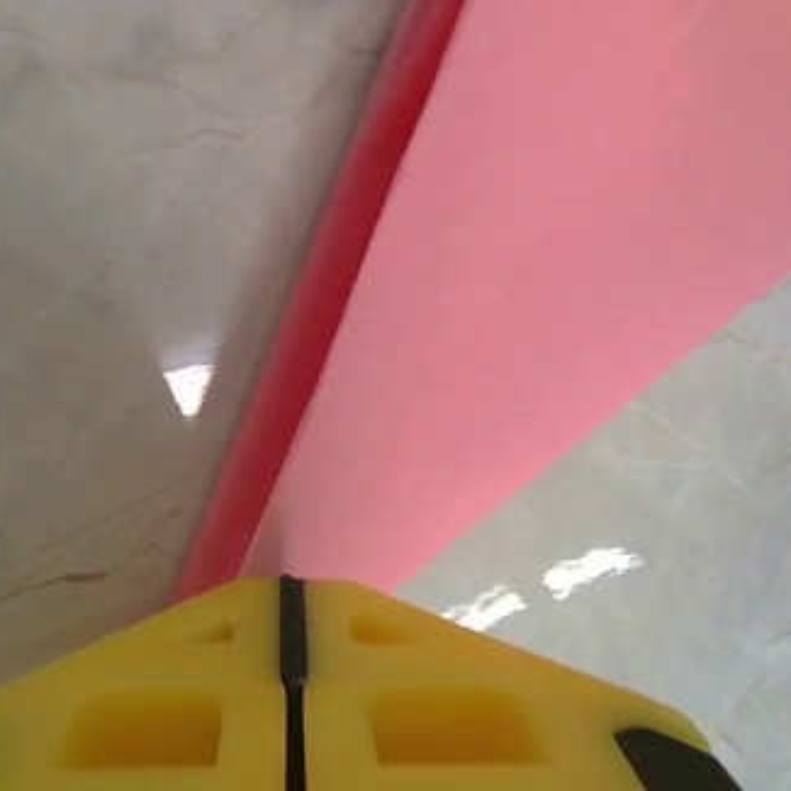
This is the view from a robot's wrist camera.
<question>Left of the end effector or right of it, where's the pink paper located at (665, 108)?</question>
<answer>right</answer>
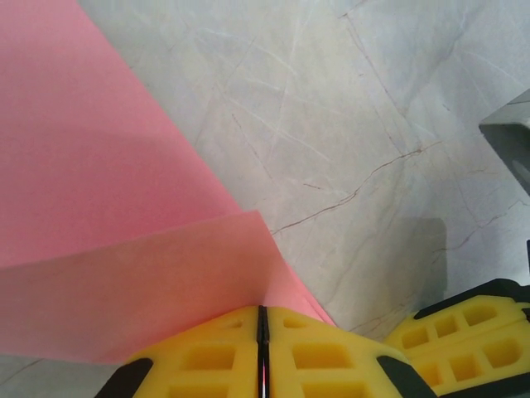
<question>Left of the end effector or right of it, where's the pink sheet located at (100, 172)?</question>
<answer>left</answer>
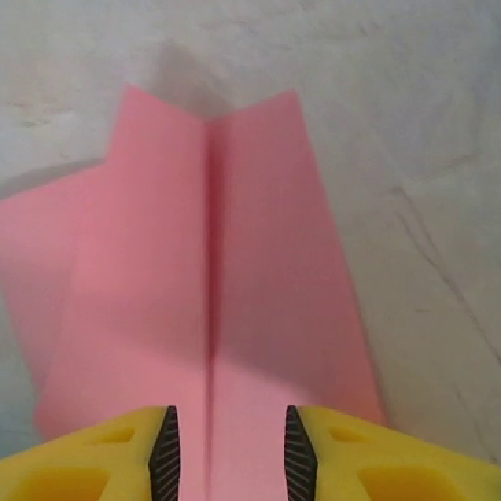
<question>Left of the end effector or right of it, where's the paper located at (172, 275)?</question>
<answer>left</answer>
